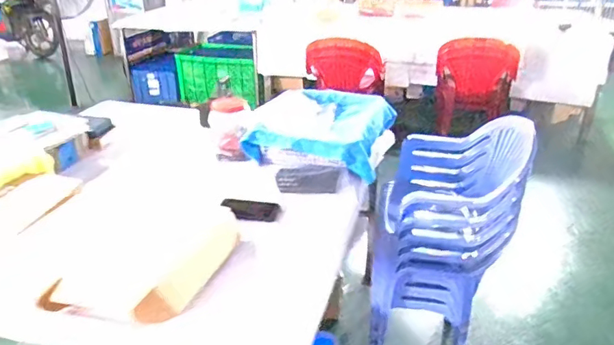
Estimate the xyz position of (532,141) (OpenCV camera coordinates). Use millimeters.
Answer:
(649, -90, 1458)

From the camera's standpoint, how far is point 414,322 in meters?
1.851

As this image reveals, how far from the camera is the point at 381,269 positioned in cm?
163.5

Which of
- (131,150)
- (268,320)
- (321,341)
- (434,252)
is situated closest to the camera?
(268,320)

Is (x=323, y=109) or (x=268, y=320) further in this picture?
(x=323, y=109)

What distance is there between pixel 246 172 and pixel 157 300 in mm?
707

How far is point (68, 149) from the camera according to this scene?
1598mm

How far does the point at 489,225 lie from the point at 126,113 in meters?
1.446

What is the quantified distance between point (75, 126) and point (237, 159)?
55.4 cm

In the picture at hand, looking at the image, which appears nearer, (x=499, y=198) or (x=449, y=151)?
(x=499, y=198)

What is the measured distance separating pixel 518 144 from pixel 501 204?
224 mm

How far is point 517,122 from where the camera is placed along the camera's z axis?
155.9cm

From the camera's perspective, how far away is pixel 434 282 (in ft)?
5.100

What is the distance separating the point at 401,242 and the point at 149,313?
0.873 meters

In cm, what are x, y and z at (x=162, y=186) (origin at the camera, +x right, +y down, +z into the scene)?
(-43.0, 4.2, 150.6)

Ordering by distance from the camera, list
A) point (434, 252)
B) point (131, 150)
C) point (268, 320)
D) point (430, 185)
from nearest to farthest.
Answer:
point (268, 320), point (434, 252), point (131, 150), point (430, 185)

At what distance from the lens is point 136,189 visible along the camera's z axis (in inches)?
58.30

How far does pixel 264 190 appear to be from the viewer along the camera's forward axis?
57.47 inches

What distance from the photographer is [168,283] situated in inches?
41.99

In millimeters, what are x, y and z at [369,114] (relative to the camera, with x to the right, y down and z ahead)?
(212, -196, 1710)

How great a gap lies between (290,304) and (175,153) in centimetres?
86.9

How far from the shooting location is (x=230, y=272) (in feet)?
3.581

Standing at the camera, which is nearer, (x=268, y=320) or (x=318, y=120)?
(x=268, y=320)
